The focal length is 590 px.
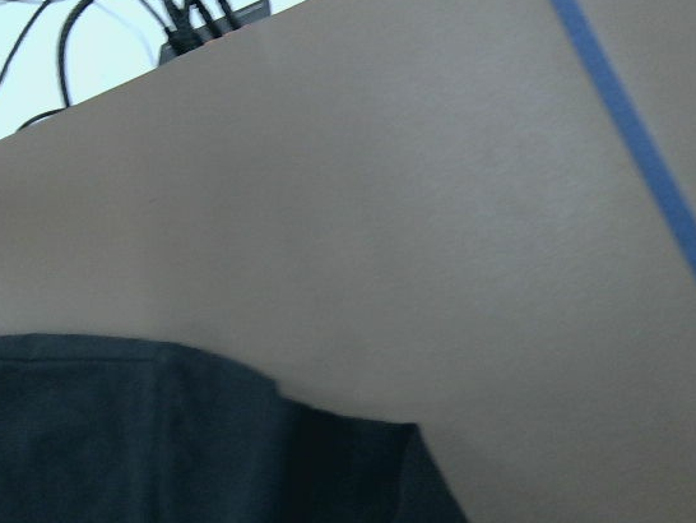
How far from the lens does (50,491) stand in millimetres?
253

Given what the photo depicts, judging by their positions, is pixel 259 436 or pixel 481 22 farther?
pixel 481 22

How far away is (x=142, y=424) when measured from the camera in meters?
0.249

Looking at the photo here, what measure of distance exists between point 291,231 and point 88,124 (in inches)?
5.62

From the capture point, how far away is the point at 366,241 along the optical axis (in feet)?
0.840

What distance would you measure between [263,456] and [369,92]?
17.0cm

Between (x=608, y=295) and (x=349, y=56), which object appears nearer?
(x=608, y=295)

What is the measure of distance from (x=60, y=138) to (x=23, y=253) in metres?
0.068

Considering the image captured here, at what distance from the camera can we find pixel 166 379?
25.1cm

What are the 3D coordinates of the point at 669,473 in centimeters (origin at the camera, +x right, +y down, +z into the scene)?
(10.8, 7.1, 19.8)

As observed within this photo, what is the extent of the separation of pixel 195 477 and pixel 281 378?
0.169 feet

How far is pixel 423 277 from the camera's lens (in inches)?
9.59

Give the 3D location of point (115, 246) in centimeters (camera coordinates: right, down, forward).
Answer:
(-11.6, -0.7, 29.1)

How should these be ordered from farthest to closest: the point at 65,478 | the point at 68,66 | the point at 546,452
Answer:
1. the point at 68,66
2. the point at 65,478
3. the point at 546,452

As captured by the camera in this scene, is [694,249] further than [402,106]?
No

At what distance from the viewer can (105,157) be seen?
311 millimetres

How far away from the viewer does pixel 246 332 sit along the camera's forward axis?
25.7 cm

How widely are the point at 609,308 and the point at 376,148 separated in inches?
4.69

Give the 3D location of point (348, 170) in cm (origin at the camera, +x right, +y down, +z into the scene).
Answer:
(0.0, -4.2, 27.0)

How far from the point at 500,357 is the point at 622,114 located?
0.112 metres

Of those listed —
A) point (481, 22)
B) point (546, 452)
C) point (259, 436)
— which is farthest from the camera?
point (481, 22)

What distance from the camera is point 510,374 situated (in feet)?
0.728

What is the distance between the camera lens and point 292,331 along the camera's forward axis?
0.251 metres
